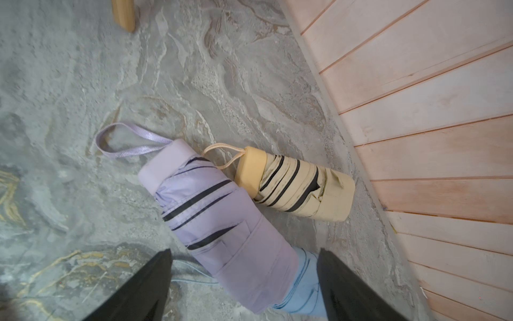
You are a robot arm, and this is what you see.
Should the end effector go left or right so it's aligned with the blue fabric located at (303, 301)? Tell me briefly.
=> Easy: right.
How far forward along the approach axis does the blue fabric located at (303, 301) sit relative to the gripper's fingertips in inches? Tell me briefly.
=> Approximately 1.8in.
In the hand cam, gripper up or down to aim squarely at the blue fabric located at (303, 301)? Answer in a sentence.
=> Shift down, then it points at the blue fabric located at (303, 301).
